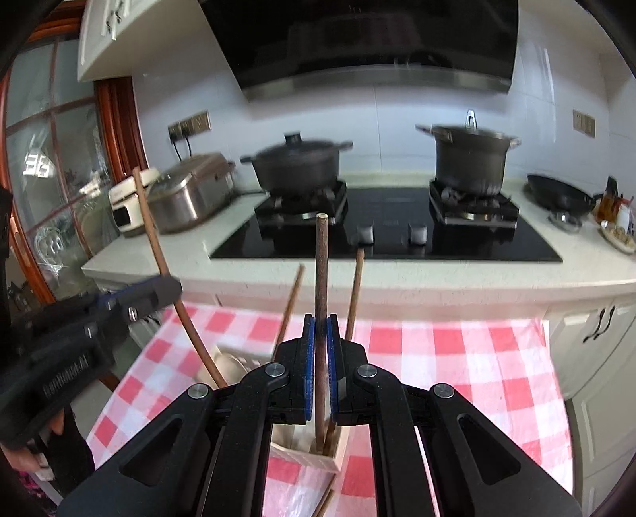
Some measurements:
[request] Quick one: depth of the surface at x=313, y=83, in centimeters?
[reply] 63.1
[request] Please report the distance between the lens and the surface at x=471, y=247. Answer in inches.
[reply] 16.5
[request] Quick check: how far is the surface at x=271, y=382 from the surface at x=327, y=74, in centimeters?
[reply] 81.3
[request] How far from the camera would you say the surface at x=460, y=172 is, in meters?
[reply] 0.468
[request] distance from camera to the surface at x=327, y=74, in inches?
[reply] 23.5
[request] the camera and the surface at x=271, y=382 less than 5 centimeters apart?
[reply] no
